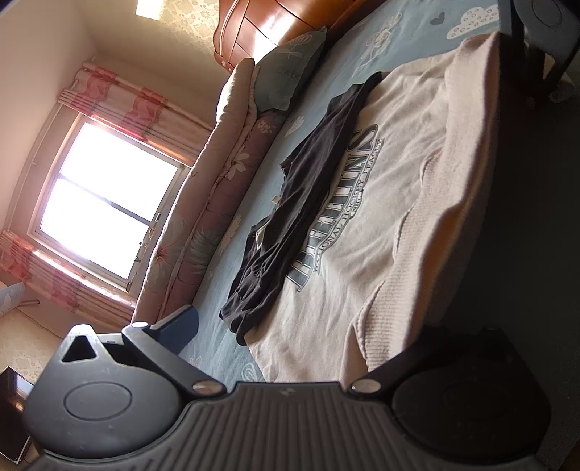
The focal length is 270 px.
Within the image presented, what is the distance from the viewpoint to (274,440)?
0.044 m

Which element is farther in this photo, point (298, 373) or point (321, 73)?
point (321, 73)

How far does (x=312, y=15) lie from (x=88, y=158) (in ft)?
8.251

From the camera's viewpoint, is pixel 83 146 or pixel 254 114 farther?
pixel 83 146

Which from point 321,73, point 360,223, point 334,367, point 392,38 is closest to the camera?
point 334,367

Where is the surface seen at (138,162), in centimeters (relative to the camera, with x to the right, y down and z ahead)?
(-149.5, -82.6, 232.9)

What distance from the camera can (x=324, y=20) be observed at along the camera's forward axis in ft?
2.621

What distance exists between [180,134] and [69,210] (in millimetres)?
1441

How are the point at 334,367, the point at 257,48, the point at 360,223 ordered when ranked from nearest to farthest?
the point at 334,367, the point at 360,223, the point at 257,48

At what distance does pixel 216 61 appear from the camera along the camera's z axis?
1.697 meters

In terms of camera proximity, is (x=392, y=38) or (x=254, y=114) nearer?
(x=392, y=38)

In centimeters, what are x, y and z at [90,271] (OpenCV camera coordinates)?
(-199.2, 27.3, 219.8)

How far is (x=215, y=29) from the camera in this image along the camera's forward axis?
124.4cm

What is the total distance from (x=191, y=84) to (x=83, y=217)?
5.661 feet

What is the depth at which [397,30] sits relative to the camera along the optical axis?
1.295 ft

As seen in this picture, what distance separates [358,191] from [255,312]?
0.206 m

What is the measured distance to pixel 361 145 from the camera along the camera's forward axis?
12.85 inches

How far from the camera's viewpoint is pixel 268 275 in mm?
375

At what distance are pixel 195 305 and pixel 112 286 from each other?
1.998 meters

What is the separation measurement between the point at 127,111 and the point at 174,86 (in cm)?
53.2

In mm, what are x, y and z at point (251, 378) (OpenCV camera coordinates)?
(-45, 168, 309)

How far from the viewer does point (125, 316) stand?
2.190 metres

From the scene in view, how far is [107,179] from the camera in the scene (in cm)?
223.3
